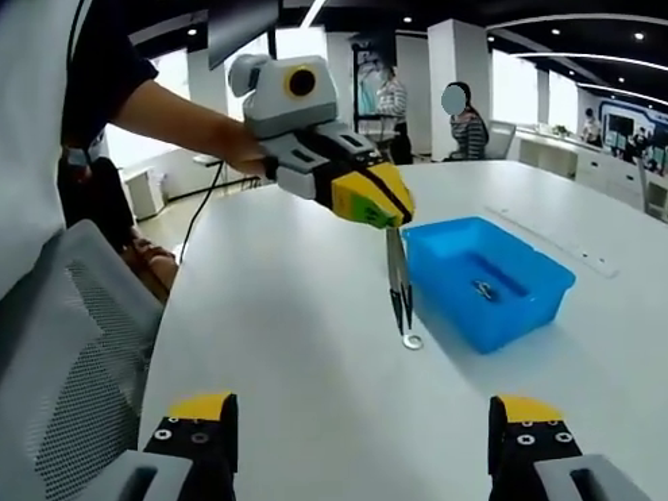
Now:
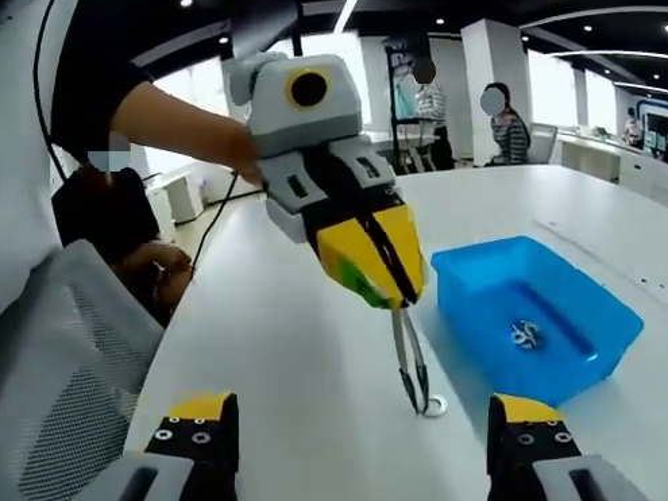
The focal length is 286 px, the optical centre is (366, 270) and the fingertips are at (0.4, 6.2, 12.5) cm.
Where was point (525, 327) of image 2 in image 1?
[480, 285]
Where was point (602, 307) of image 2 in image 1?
[540, 267]
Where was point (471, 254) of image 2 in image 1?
[434, 230]
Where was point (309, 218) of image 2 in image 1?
[320, 175]
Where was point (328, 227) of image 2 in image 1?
[339, 177]
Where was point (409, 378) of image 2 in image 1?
[399, 297]
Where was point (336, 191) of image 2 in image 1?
[334, 156]
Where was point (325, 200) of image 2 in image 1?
[329, 162]
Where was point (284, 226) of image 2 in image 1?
[293, 188]
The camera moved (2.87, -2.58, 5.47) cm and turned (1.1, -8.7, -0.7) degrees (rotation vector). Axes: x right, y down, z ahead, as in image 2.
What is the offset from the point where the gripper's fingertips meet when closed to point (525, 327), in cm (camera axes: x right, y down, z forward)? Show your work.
Match in image 1: (480, 285)
Lens distortion: too large to triangulate
Depth ≈ 21.6 cm
Right of the camera ≈ 13.8 cm
Down from the camera ≈ 4.9 cm
Offset = (right, down, depth) − fingertips = (13.8, 4.9, 21.6) − (0.4, 6.2, 12.5) = (13.4, -1.3, 9.1) cm
Between the fingers? no
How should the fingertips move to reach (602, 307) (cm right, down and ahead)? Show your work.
Match in image 1: (540, 267)
Lens distortion: too large to triangulate
Depth ≈ 17.3 cm
Right of the camera ≈ 19.4 cm
Down from the camera ≈ 3.0 cm
Offset = (right, down, depth) − fingertips = (19.4, 3.0, 17.3) − (0.4, 6.2, 12.5) = (19.0, -3.2, 4.8) cm
Between the fingers? no
